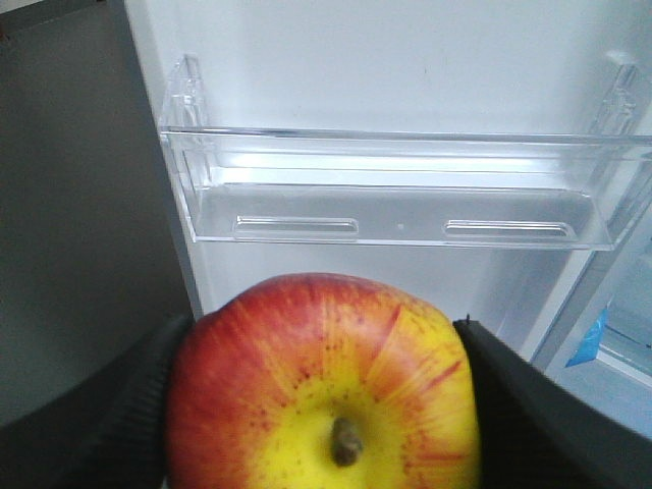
From the camera, how far is the apple seen at 324,387?
9.1 centimetres

checking depth order, pixel 78,178 or the door seen at 408,61 nearer the camera?
the door seen at 408,61

Depth comparison between pixel 466,56 and pixel 187,399: which is farther?
pixel 466,56

Along the viewing direction, how far away is pixel 379,421?
7.6 centimetres

